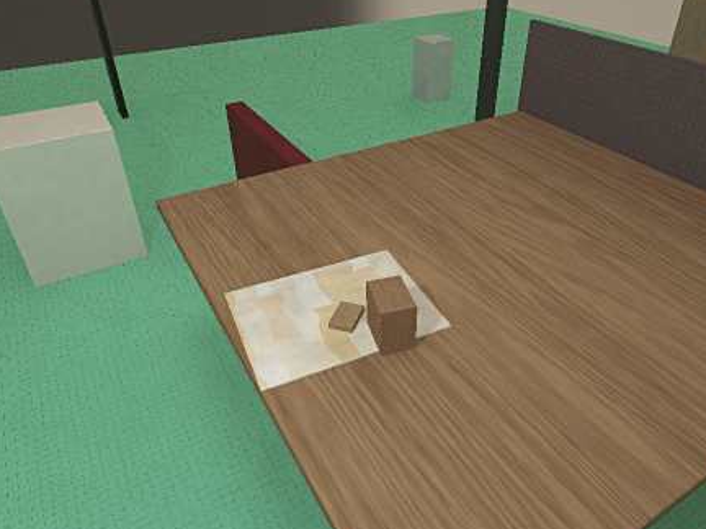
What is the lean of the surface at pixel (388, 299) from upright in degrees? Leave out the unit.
90
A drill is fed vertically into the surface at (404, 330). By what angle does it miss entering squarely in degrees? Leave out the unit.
90
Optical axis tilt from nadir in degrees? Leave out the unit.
54
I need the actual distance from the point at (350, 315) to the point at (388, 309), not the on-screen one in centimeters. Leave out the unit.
12.4
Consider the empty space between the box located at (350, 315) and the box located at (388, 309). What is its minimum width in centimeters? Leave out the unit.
1.4
